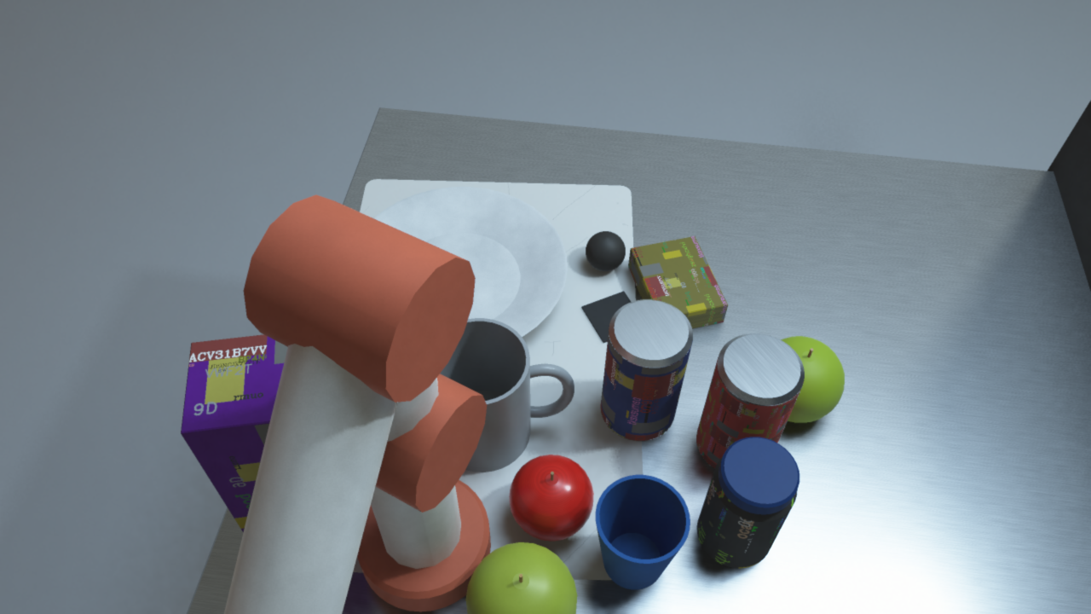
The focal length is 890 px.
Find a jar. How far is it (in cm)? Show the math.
Pixel: (747, 501)
Opposite edges: (708, 489), (787, 515)
Size in pixels = √((787 - 708)² + (515 - 489)²) = 83 px
Real size ≈ 5.8 cm
Distance = focal length · real size / size in pixels = 890 · 5.8 / 83 = 62.2 cm
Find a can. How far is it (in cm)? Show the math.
Pixel: (644, 368)
Opposite edges: (605, 362), (683, 378)
Size in pixels = √((683 - 605)² + (378 - 362)²) = 80 px
Real size ≈ 6.2 cm
Distance = focal length · real size / size in pixels = 890 · 6.2 / 80 = 69.0 cm
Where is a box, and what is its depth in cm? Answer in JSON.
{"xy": [678, 280], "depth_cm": 84.6}
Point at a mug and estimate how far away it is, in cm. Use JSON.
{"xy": [492, 375], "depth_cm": 77.6}
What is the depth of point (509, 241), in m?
0.903
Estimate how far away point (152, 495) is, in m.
1.440
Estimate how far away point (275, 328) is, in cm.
43.8
